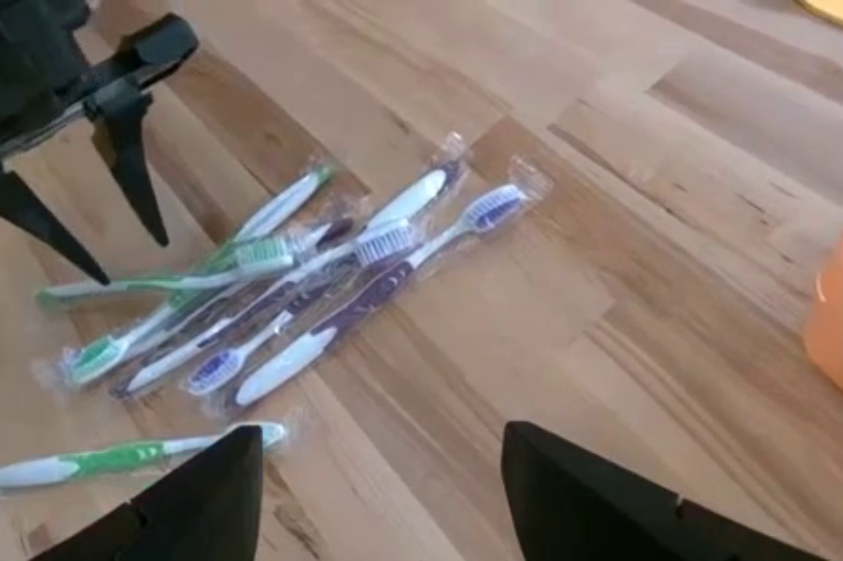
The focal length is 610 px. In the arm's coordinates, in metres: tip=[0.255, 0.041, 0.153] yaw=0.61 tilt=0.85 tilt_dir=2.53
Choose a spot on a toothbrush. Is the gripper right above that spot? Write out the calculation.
Toothbrush: at (127, 456)
Where the gripper would land: (508, 539)
Gap right in the picture ~ -0.186 m
Gap up in the picture ~ 0.047 m
Picture right, in the arm's axes = (cos(yaw), sin(yaw)) = (cos(0.61), sin(0.61)) = (0.820, 0.573)
Picture up, in the arm's axes = (-sin(yaw), cos(yaw)) = (-0.573, 0.820)
Move = gap right * picture right + gap up * picture up = -0.186 * (0.820, 0.573) + 0.047 * (-0.573, 0.820) = (-0.179, -0.068) m
Target = tip + move = (0.255, 0.041) + (-0.179, -0.068) = (0.076, -0.027) m
Length of the move = sqrt((-0.179)**2 + (-0.068)**2) = 0.191 m
Lined up (within 0.02 m)? 0.191 >= 0.02, so no
